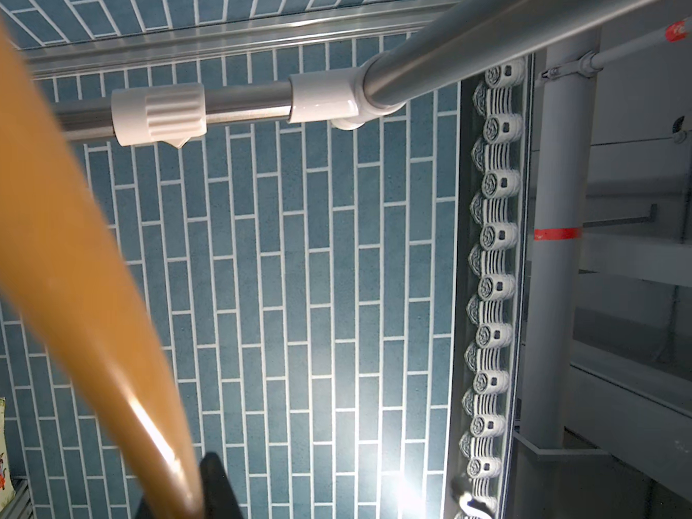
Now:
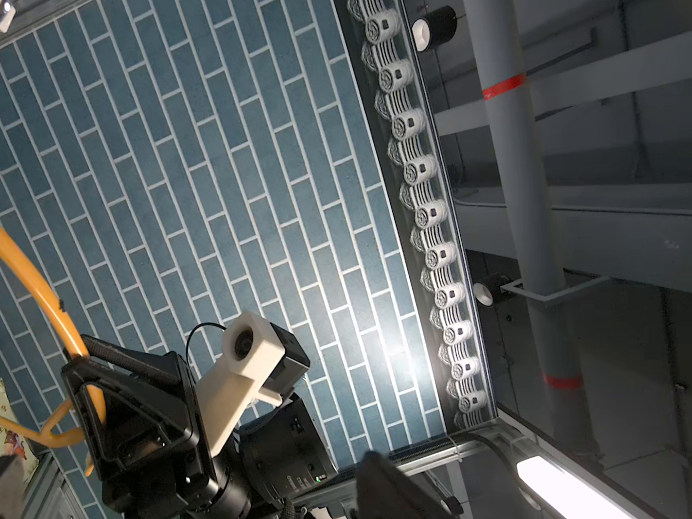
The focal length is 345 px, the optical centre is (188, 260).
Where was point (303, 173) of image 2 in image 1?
[374, 297]
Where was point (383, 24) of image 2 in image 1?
[502, 182]
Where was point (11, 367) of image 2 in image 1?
[15, 384]
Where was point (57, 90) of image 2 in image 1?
hidden
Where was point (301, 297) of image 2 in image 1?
[333, 418]
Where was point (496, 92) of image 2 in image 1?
[549, 236]
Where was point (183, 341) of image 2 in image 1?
[198, 419]
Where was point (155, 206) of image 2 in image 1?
[214, 277]
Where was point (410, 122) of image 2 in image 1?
[498, 285]
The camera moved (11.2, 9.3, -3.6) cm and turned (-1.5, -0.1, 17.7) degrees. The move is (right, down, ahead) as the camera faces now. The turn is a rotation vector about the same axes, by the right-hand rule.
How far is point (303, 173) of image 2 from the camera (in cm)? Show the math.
In image 1: (374, 297)
Lens distortion: small
Corrected for the turn = (374, 297) rotated by (1.5, 0.1, -17.7) degrees = (376, 230)
Parallax in x = 376 − 303 = 73 px
Pixels from centre = 376 − 188 = 188 px
Depth = (focal length × move right − pixels from centre × move ahead) ÷ parallax = (345 × 11.2 − 188 × (-3.6)) ÷ 73 = (3864 − (-676.8)) ÷ 73 = 4540.8 ÷ 73 = 62.2 cm
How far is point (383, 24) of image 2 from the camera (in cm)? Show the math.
In image 1: (502, 182)
Lens distortion: small, but non-square pixels can throw off triangulation
Depth ≈ 57.5 cm
